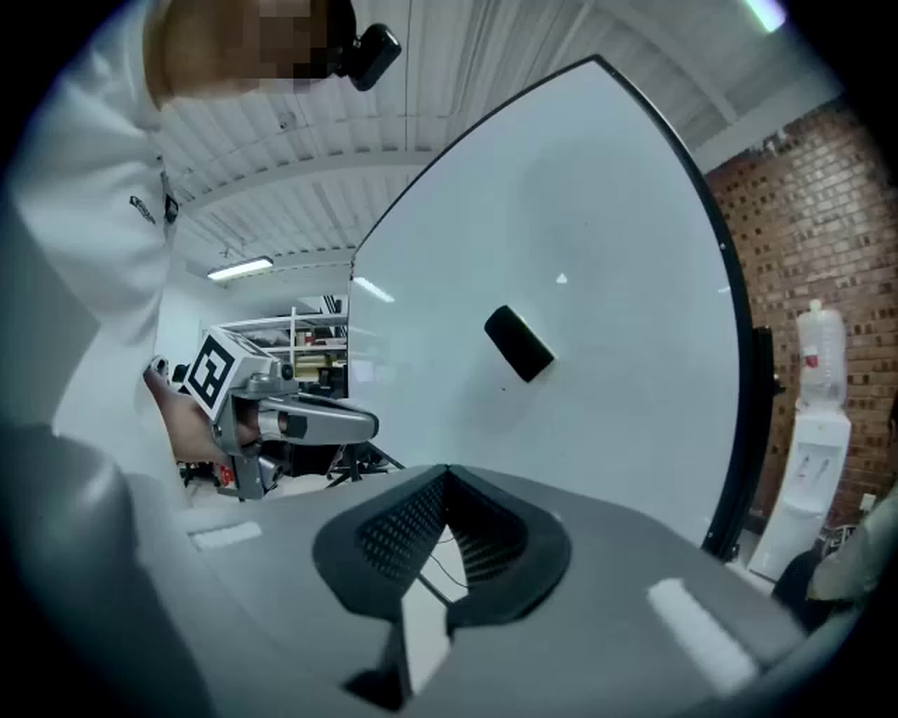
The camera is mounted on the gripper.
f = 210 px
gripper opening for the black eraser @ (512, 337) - 6.0 cm
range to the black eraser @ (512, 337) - 32.9 cm
